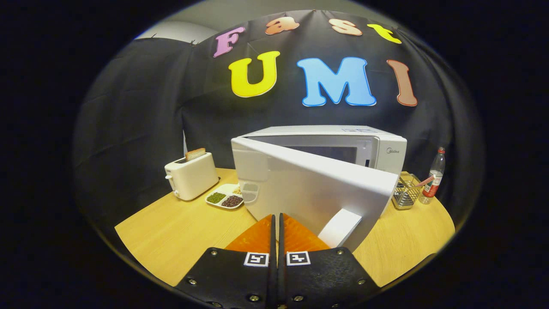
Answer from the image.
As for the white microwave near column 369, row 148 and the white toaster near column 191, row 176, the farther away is the white toaster.
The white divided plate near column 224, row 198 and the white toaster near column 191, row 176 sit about 162 millimetres from each other.
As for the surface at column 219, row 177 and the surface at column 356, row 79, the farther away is the surface at column 219, row 177.
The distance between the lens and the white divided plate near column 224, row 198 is 466 millimetres.
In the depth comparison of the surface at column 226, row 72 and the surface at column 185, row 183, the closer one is the surface at column 185, row 183.
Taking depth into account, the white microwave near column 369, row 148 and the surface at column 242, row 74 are 741 millimetres apart.
